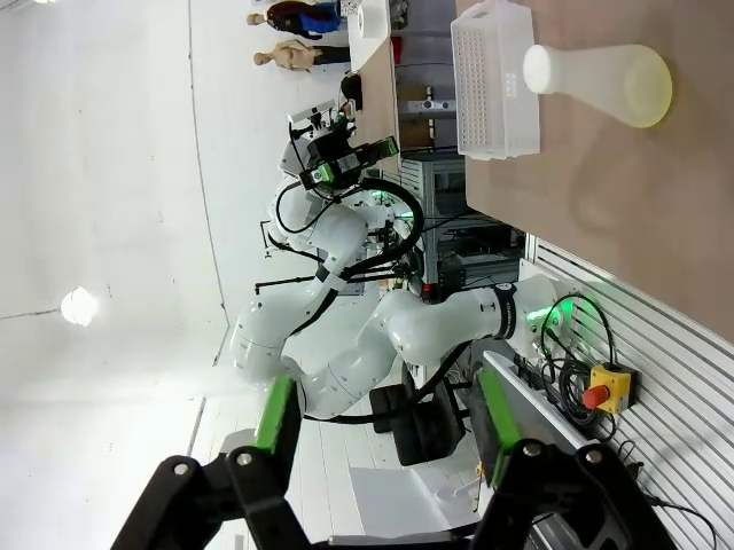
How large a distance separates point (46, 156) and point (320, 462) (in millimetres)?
4736

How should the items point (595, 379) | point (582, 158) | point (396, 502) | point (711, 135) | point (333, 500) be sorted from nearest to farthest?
point (711, 135) < point (582, 158) < point (595, 379) < point (396, 502) < point (333, 500)

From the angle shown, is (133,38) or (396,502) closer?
(396,502)

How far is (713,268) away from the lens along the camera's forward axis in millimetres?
336

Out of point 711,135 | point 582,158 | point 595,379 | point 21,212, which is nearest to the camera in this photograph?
point 711,135

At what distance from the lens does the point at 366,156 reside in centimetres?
60.5

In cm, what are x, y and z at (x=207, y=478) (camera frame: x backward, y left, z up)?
(-9.7, 4.3, -5.3)

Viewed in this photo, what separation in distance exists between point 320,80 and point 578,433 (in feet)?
15.290

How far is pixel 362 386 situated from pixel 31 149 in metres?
5.438

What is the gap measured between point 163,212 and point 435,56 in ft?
11.377

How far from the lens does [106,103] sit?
154.27 inches

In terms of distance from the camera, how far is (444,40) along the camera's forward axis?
306.4 centimetres

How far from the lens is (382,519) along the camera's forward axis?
3.461 ft

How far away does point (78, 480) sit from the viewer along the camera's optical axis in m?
2.459

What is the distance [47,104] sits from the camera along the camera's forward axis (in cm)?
367.8

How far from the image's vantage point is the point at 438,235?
6.254ft

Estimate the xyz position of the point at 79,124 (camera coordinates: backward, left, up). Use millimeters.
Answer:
(-3899, 3478, 1872)

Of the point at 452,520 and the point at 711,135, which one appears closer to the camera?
the point at 711,135

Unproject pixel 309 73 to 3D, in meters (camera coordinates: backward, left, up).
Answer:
(-4.414, 0.694, 2.402)

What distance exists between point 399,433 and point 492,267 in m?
1.216

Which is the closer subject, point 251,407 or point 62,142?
point 251,407

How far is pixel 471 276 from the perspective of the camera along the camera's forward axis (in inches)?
82.74

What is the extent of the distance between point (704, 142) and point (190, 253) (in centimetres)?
505.9
